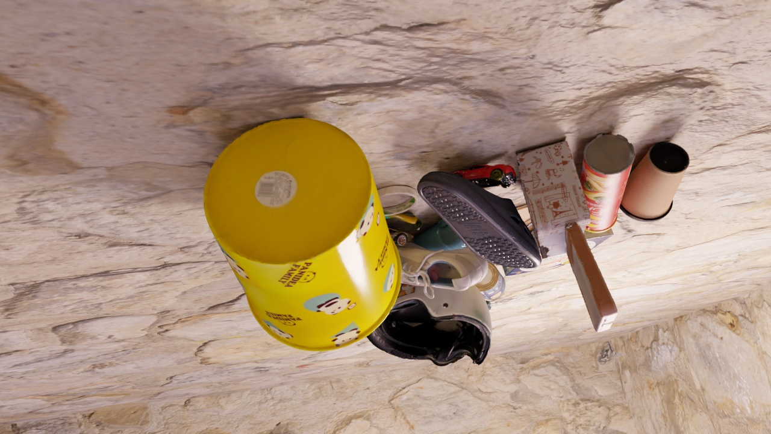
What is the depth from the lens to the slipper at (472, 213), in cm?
82.7
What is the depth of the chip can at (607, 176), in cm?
87.9
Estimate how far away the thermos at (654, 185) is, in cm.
91.2
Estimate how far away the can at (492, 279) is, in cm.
133.3
